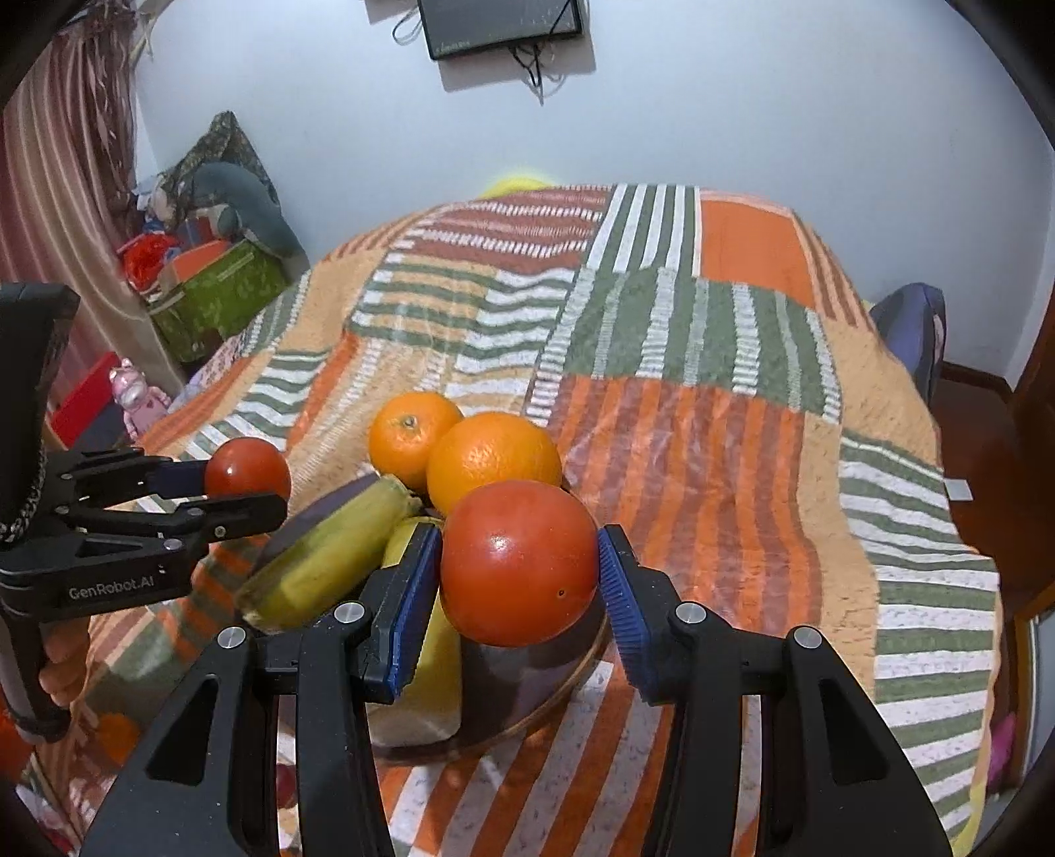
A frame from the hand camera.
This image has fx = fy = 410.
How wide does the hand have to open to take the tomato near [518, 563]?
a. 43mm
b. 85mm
a. 43mm
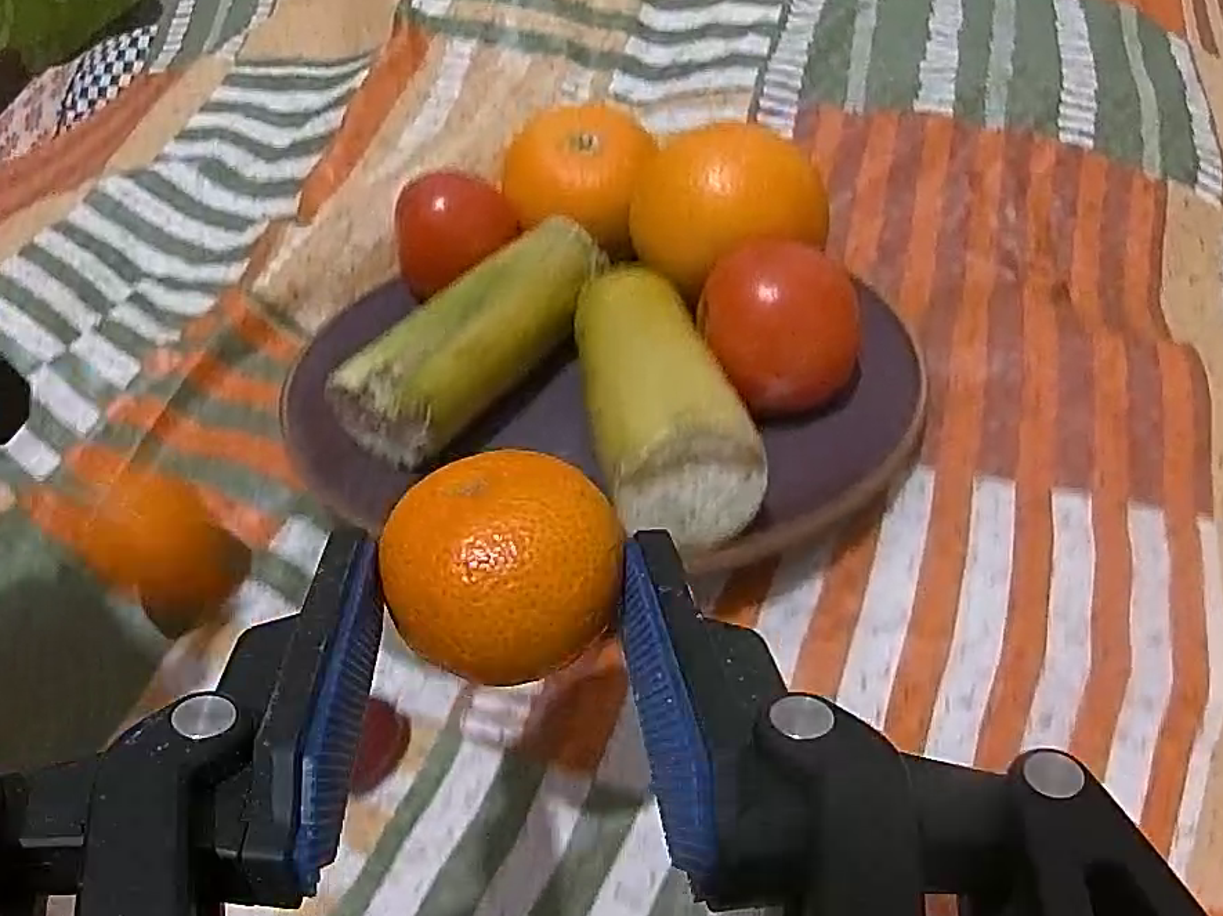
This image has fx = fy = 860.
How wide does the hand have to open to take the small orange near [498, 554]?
32mm.
